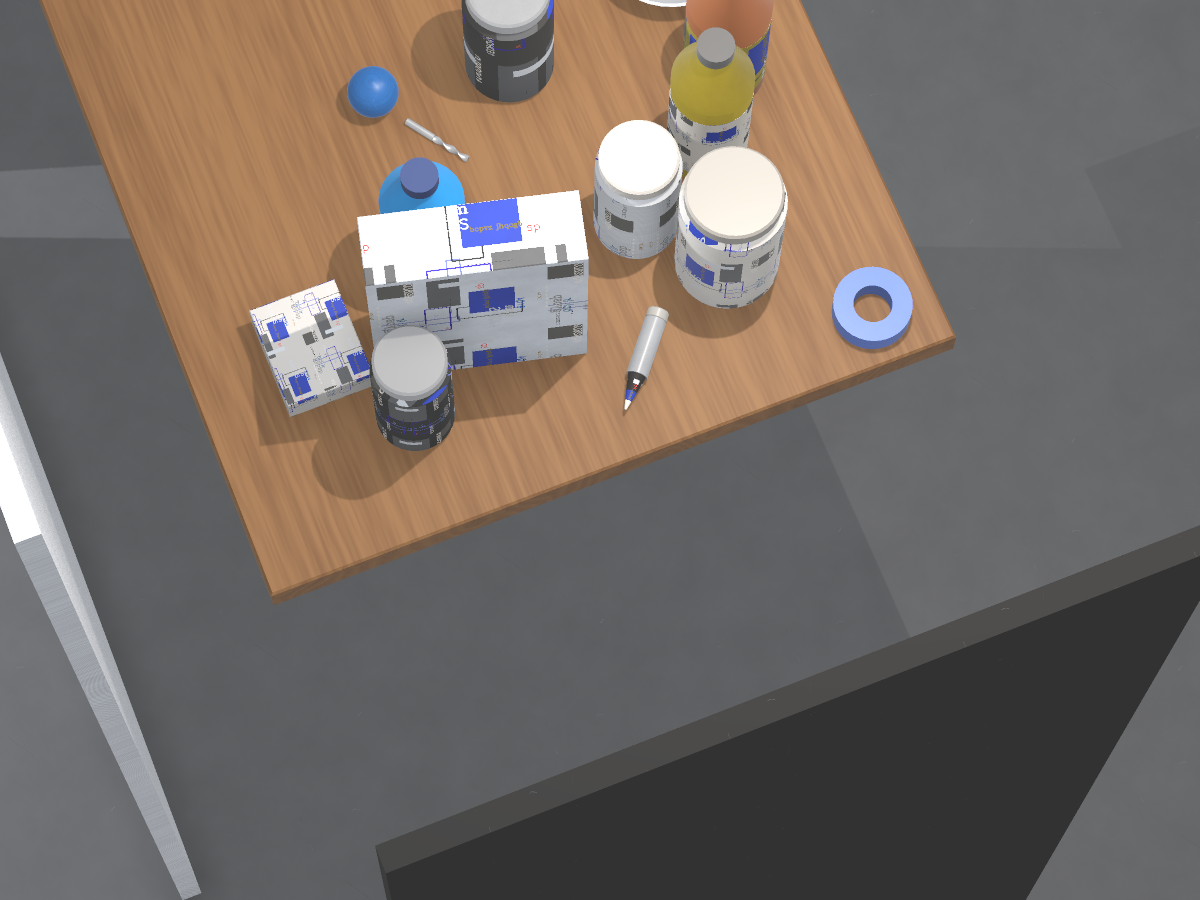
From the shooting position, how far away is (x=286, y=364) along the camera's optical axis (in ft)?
9.695

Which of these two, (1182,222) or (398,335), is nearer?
(398,335)

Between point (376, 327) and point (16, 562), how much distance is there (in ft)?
3.442

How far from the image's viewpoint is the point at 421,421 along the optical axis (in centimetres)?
289.0

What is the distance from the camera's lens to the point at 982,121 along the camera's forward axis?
13.041 feet

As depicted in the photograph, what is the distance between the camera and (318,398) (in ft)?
9.695

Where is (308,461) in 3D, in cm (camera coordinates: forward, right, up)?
(295.8, -23.5, -0.9)

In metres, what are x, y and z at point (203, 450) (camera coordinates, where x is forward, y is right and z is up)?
(3.844, -0.416, -0.001)

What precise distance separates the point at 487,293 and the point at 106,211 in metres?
1.191

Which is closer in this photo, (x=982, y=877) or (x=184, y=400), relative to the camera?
(x=982, y=877)

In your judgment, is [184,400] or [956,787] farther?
[184,400]

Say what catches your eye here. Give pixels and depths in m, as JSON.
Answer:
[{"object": "box", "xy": [311, 347], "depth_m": 2.960}]

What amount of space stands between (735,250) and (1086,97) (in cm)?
120.5

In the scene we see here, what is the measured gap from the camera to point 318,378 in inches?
116.19

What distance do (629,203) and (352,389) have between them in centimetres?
27.4

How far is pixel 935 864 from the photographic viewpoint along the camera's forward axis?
321.6 centimetres

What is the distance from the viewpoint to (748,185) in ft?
9.439

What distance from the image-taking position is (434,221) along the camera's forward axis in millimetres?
2802
